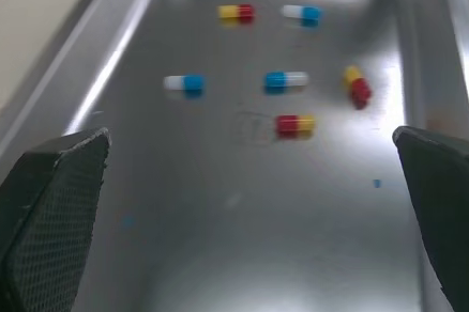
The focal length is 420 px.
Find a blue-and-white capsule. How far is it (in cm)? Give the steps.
Position in the image: (308, 16)
Edges: (281, 13), (321, 16)
Size in pixels = √((321 - 281)² + (16 - 13)²) = 40 px
True size ≈ 2.3 cm
Distance = focal length · true size / size in pixels = 420 · 2.3 / 40 = 24.1 cm
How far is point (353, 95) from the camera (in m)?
0.207
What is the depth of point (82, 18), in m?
0.233
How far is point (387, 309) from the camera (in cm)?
14.3
